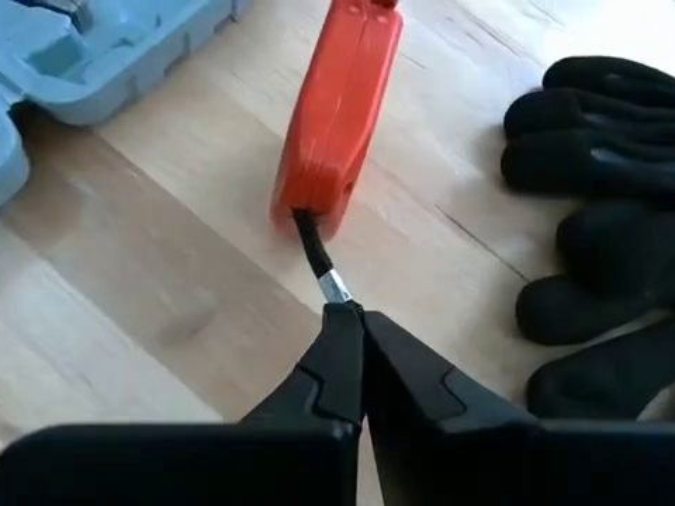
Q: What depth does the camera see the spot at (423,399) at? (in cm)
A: 6.5 centimetres
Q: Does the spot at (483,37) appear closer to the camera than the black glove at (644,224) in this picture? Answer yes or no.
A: No
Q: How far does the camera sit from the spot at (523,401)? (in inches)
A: 6.3 inches
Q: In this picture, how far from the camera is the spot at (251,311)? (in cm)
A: 15.2 centimetres
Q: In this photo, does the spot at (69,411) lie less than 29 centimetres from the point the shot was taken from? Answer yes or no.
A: Yes
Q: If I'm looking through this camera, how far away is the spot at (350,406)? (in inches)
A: 2.5 inches
